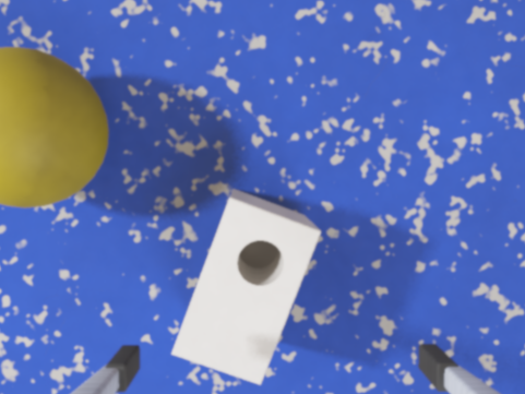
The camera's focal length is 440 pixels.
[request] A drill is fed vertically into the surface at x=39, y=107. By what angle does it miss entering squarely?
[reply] 37 deg.
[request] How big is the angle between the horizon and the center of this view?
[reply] 84 deg.
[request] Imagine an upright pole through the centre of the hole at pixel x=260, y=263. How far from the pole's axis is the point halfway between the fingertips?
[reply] 24 mm.
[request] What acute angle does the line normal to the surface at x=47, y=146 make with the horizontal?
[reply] 53 deg.
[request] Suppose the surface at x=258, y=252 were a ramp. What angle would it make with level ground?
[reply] 0 deg.
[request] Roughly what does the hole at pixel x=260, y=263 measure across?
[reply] 19 mm.
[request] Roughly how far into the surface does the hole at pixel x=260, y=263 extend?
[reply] 30 mm.
